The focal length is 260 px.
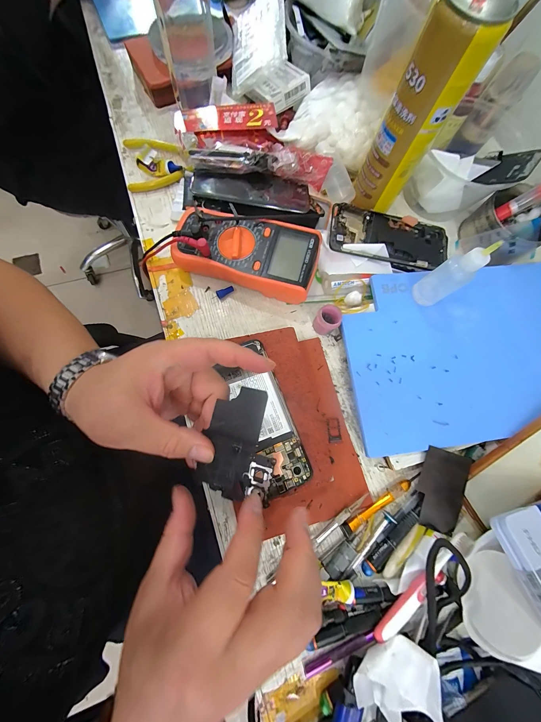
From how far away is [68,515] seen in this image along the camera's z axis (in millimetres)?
228

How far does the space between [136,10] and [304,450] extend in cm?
80.8

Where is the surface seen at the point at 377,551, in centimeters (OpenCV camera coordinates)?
(11.4, 20.3, 27.6)

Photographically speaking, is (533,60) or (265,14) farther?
(265,14)

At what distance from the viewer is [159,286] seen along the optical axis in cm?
34.1

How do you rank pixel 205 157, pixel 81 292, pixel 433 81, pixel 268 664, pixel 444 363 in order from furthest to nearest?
1. pixel 81 292
2. pixel 205 157
3. pixel 444 363
4. pixel 433 81
5. pixel 268 664

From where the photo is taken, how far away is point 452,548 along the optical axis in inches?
10.44

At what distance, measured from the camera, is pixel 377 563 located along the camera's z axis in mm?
272

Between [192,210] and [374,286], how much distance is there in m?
0.253

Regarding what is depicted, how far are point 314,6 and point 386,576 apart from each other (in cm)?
72.2

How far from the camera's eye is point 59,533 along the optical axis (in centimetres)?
21.8

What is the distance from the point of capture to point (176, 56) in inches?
15.22

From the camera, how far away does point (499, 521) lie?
23.1 cm

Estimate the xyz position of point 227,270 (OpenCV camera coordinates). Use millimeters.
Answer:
(-52, -109, 313)

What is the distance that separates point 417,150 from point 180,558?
448 mm

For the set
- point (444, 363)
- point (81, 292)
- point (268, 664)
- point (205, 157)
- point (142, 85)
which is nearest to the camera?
point (268, 664)

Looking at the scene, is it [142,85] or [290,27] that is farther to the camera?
[142,85]

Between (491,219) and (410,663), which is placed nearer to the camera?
(410,663)

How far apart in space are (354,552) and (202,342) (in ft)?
0.879

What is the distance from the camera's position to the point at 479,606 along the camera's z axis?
24.8cm

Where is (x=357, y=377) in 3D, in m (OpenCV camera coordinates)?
(0.103, 0.020, 0.304)

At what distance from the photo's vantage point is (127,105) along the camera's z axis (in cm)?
41.2

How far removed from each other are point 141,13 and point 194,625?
0.881 m
